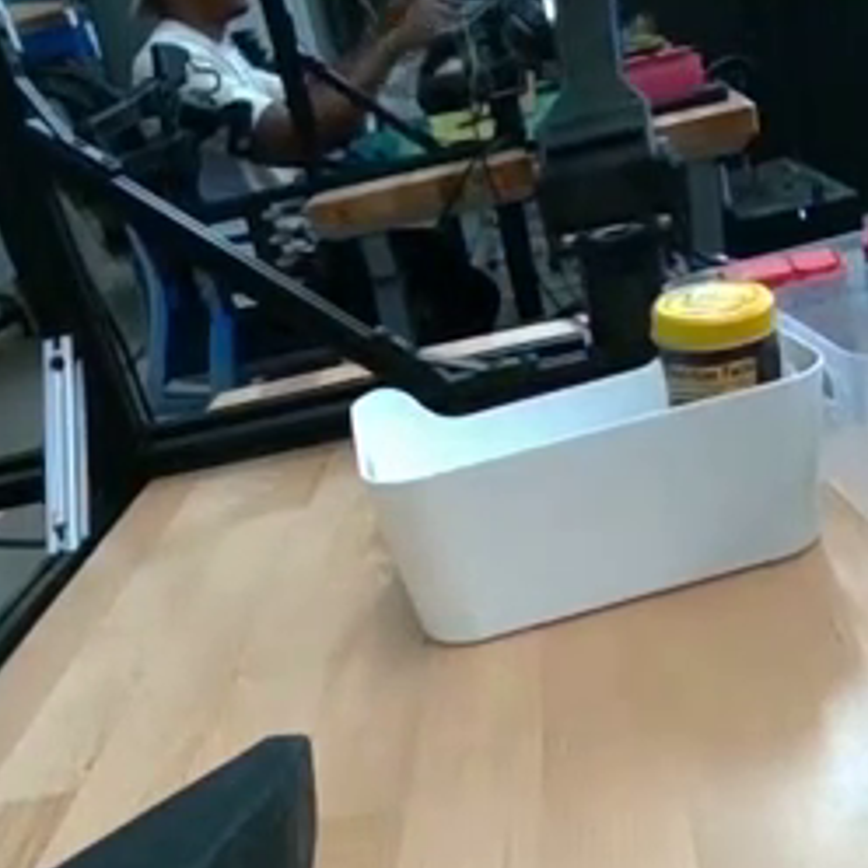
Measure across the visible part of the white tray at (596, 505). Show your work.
Actual span ≈ 18.7 cm
Edges: (381, 525), (825, 443)
Span in the image = sqrt((825 - 381)^2 + (525 - 443)^2) = 452 px
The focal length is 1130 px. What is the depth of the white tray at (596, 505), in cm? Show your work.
Depth = focal length * actual span / span in the image = 1130 * 18.7 / 452 = 46.8 cm
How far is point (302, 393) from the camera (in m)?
0.83
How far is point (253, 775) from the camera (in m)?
0.10
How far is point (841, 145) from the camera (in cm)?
270.5
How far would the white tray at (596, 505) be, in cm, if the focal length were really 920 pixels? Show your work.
Depth = focal length * actual span / span in the image = 920 * 18.7 / 452 = 38.1 cm
